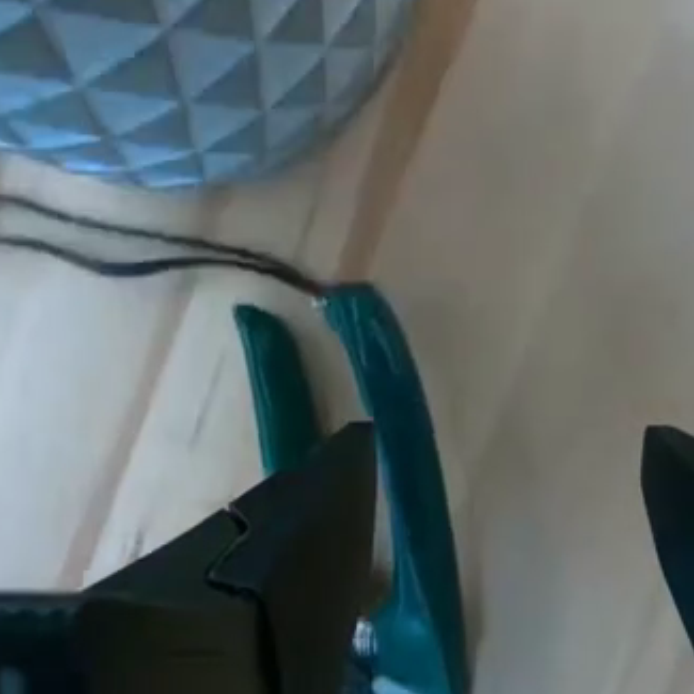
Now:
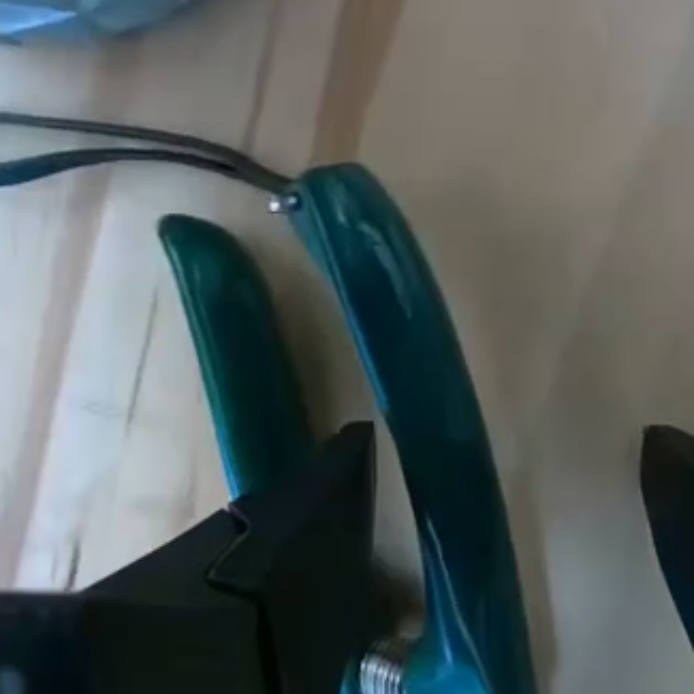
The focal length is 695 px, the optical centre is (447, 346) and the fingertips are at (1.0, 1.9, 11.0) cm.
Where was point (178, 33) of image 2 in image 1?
[256, 185]
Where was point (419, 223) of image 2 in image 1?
[407, 324]
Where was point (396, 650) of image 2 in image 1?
[370, 612]
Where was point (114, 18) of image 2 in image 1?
[216, 172]
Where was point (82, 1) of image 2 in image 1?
[198, 146]
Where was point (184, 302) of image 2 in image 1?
[248, 364]
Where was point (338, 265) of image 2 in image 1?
[353, 346]
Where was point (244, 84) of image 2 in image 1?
[297, 221]
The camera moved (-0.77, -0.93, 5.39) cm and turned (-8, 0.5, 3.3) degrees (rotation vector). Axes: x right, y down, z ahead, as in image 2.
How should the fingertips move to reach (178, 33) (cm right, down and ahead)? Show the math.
Match in image 1: (256, 185)
Lens distortion: small
Without the rotation = (256, 185) rotated by (8, -0.5, -3.3) degrees = (229, 90)
Parallax in y = 90 - 33 = 57 px
Pixels from centre = 90 - 346 = -256 px
Depth = (focal length × move down - pixels from centre × move ahead) / parallax = (695 × (-0.93) - (-256) × 5.39) / 57 = (-646.35 - (-1379.84)) / 57 = 733.49 / 57 = 12.9 cm
Right of the camera = (x - centre x) × depth / focal length = (178 - 447) × 12.9 / 695 = -5.0 cm
Down from the camera = (y - centre y) × depth / focal length = (33 - 346) × 12.9 / 695 = -5.8 cm
Offset = (right, down, depth) - fingertips = (-5.0, -5.8, 12.9) - (1.0, 1.9, 11.0) = (-6.0, -7.7, 1.9) cm
Between the fingers? no
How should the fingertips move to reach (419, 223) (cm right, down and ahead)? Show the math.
Match in image 1: (407, 324)
Lens distortion: small
Without the rotation = (407, 324) rotated by (8, -0.5, -3.3) degrees = (396, 228)
Parallax in x = 396 - 419 = -23 px
Pixels from centre = 396 - 447 = -51 px
Depth = (focal length × move right - pixels from centre × move ahead) / parallax = (695 × (-0.77) - (-51) × 5.39) / (-23) = (-535.15 - (-274.89)) / (-23) = -260.26 / (-23) = 11.3 cm
Right of the camera = (x - centre x) × depth / focal length = (419 - 447) × 11.3 / 695 = -0.5 cm
Down from the camera = (y - centre y) × depth / focal length = (223 - 346) × 11.3 / 695 = -2.0 cm
Offset = (right, down, depth) - fingertips = (-0.5, -2.0, 11.3) - (1.0, 1.9, 11.0) = (-1.5, -3.9, 0.3) cm
Between the fingers? no
